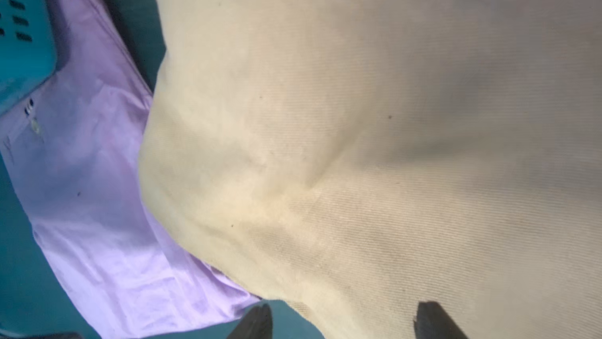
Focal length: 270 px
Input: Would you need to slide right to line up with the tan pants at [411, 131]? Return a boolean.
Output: True
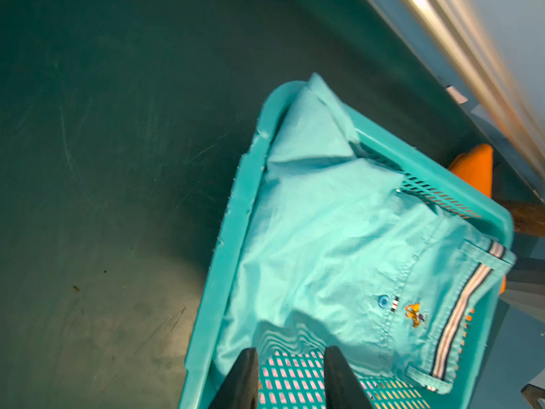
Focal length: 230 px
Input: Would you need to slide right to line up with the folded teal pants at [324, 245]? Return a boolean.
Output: True
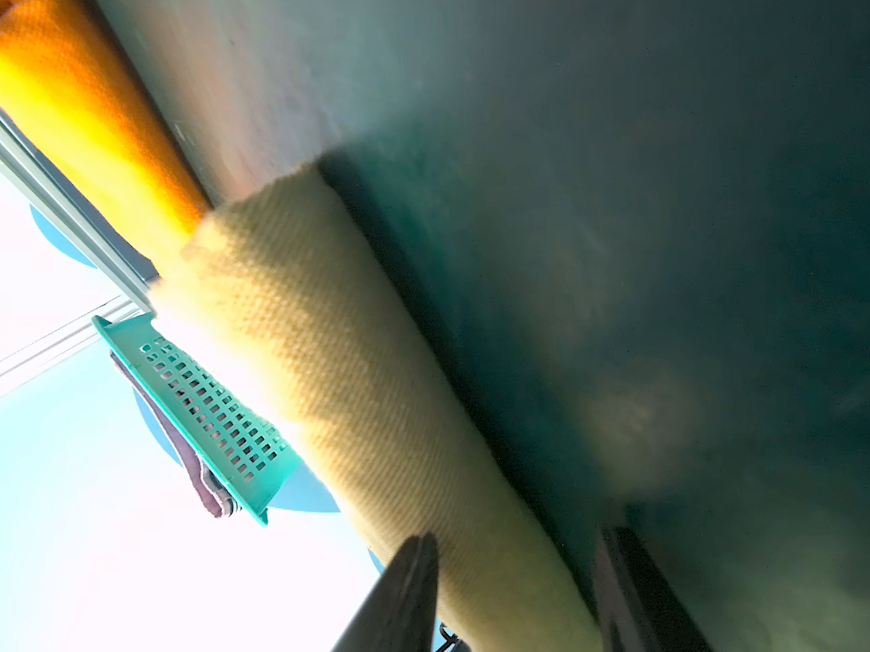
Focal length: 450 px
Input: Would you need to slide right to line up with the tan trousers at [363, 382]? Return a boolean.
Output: False
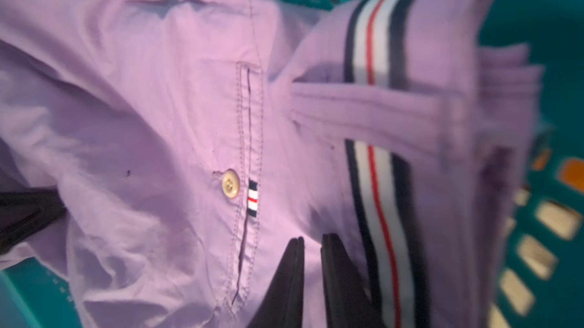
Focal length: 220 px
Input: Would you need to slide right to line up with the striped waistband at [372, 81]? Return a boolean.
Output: True
